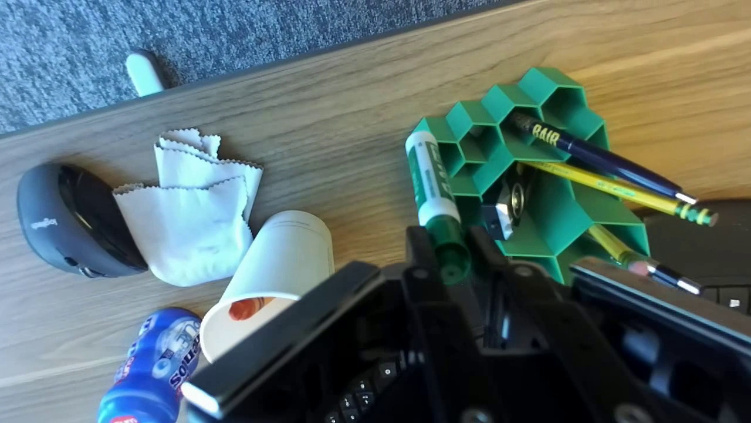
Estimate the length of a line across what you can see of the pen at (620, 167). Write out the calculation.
Real size ≈ 10.3 cm
Edge pixels: (511, 118), (696, 201)
Size in pixels = sqrt((696 - 511)^2 + (201 - 118)^2) = 203 px
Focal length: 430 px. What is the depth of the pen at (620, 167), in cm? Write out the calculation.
Depth = focal length * real size / size in pixels = 430 * 10.3 / 203 = 21.8 cm
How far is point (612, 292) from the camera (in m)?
0.115
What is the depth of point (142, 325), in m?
0.392
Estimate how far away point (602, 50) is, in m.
0.271
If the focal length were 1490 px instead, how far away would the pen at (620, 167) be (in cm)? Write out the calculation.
Depth = focal length * real size / size in pixels = 1490 * 10.3 / 203 = 75.6 cm
